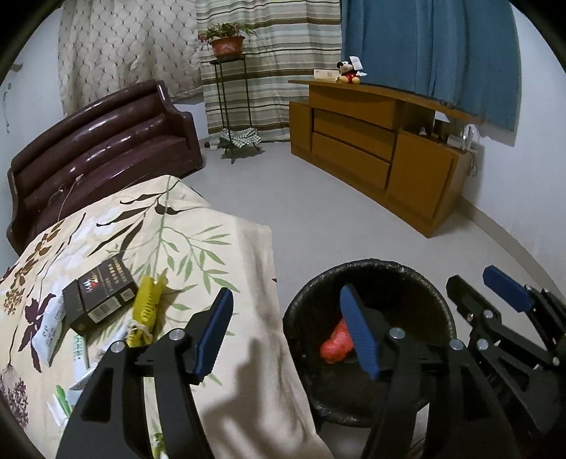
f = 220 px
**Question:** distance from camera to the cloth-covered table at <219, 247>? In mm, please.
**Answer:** Roughly 215mm from the viewpoint.

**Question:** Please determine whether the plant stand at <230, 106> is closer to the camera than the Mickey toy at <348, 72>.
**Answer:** Nope

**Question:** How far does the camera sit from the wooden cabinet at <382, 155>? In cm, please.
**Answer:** Roughly 106.7cm.

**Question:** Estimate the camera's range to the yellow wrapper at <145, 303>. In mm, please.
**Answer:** Maybe 142mm.

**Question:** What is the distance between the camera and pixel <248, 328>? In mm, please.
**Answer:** Somewhere near 152mm.

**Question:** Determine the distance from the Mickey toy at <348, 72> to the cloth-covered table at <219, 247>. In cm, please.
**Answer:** I'd say 150.2cm.

